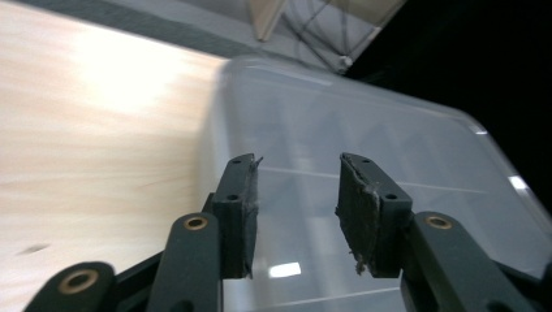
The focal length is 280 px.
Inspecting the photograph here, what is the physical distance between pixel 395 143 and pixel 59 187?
0.924 ft

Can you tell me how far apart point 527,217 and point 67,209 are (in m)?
0.389

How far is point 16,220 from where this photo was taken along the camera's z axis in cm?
15.4

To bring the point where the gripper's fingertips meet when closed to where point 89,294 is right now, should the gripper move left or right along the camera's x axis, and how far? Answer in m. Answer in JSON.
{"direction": "left", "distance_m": 0.044}

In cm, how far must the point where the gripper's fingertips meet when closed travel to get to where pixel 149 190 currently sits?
13.0

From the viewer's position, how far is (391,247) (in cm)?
7.7

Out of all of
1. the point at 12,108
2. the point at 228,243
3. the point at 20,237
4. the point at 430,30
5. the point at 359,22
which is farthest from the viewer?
the point at 359,22

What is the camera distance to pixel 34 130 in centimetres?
18.2

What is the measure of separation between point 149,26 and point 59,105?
119.3cm

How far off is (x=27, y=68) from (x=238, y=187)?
0.717 ft

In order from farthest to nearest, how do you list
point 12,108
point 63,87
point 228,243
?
point 63,87
point 12,108
point 228,243

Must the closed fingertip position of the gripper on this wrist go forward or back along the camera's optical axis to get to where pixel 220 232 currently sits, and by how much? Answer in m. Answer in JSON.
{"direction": "back", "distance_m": 0.038}

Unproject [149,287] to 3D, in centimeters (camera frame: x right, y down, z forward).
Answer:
(-2.9, 3.0, 6.5)

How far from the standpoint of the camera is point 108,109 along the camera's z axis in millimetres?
214

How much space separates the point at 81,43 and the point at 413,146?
318 millimetres

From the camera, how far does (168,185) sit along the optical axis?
8.09 inches

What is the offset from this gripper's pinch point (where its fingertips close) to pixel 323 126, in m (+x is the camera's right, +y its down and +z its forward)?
(0.032, -0.034, 0.137)

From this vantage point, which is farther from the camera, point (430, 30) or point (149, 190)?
point (430, 30)

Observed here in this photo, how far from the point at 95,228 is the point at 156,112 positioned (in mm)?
103

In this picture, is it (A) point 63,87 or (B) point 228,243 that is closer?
(B) point 228,243

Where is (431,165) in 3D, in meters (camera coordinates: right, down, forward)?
(0.156, 0.010, 0.282)

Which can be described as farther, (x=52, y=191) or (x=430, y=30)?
(x=430, y=30)

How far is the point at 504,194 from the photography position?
0.939 feet

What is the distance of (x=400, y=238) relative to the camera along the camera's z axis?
0.076 meters

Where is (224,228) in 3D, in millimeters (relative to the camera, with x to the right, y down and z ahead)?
(-14, 19, 75)

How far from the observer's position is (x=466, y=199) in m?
0.275

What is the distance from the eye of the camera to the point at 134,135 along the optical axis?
8.39 inches
